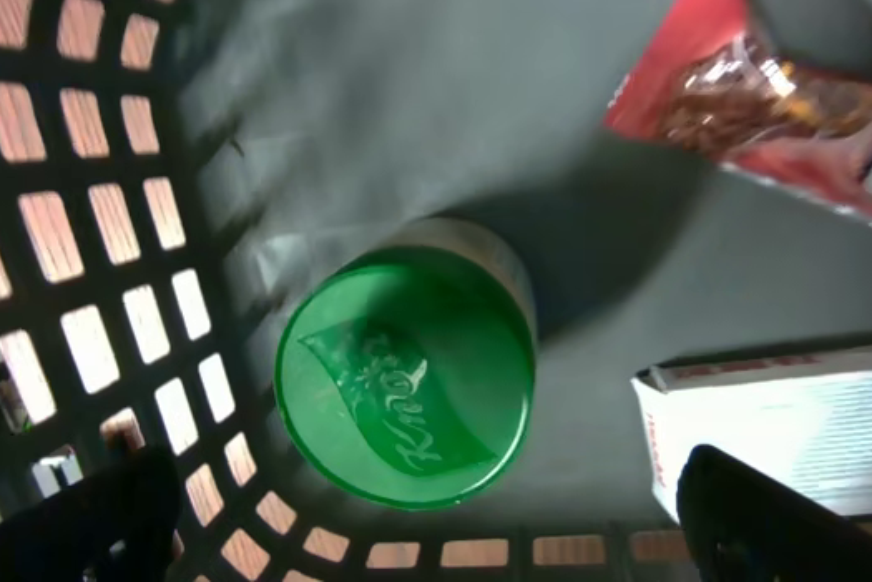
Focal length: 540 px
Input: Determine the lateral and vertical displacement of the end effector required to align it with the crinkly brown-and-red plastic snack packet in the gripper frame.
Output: I'd say 11.8 centimetres to the right and 4.2 centimetres up.
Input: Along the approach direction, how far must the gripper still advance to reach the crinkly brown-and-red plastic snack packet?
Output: 8.4 centimetres.
